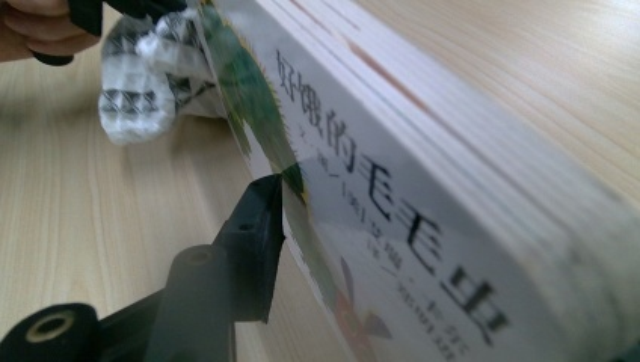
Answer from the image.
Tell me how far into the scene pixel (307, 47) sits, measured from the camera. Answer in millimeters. It's 58 mm away.
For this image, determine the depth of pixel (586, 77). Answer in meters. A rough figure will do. 0.22 m.
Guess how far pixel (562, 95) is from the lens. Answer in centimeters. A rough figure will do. Maybe 21 cm.
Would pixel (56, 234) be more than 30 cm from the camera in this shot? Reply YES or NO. NO
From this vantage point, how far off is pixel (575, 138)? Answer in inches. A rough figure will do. I'd estimate 8 in.
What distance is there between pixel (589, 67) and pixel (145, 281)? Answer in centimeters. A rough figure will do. approx 31 cm
